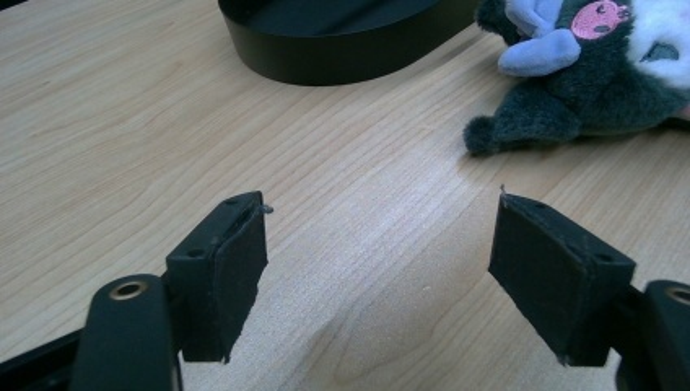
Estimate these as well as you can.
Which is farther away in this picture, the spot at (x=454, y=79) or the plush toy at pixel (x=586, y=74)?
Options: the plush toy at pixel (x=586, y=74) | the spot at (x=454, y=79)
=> the spot at (x=454, y=79)
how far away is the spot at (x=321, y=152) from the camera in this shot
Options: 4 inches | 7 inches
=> 7 inches
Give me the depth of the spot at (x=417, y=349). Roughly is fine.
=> 5 inches
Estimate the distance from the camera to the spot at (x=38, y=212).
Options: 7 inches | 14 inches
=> 7 inches
